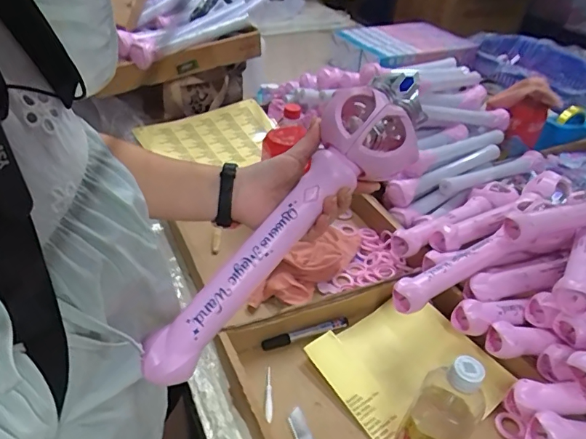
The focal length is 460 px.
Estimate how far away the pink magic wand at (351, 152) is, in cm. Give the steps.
Opposite edges: (145, 349), (419, 84)
True size across the line of sight ≈ 35.5 cm
Size in the image = sqrt((419 - 145)^2 + (349 - 84)^2) = 381 px
Distance from the camera = focal length * true size / size in the image = 460 * 35.5 / 381 = 42.9 cm
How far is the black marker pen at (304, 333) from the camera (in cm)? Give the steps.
Opposite edges: (261, 346), (348, 321)
True size across the line of sight ≈ 13.4 cm
Size in the image = sqrt((348 - 261)^2 + (346 - 321)^2) = 91 px
Distance from the camera = focal length * true size / size in the image = 460 * 13.4 / 91 = 67.7 cm
